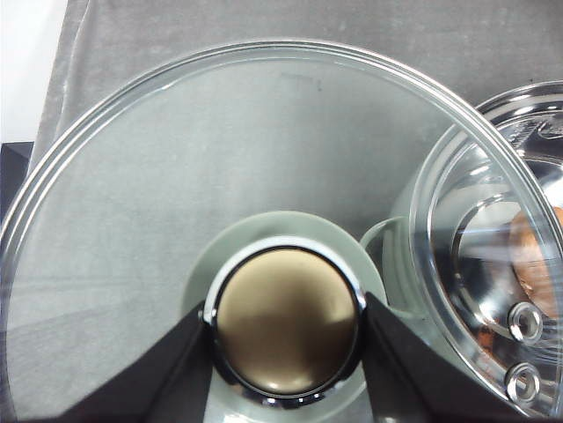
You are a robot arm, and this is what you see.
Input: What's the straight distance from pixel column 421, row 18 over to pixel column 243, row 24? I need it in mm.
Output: Roughly 227 mm
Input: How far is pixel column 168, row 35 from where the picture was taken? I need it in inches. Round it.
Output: Roughly 21 in
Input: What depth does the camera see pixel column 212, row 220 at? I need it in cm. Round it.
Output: Roughly 45 cm
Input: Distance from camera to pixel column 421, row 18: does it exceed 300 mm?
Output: Yes
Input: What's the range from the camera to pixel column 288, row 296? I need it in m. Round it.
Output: Roughly 0.11 m
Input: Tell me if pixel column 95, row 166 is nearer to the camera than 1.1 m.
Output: Yes
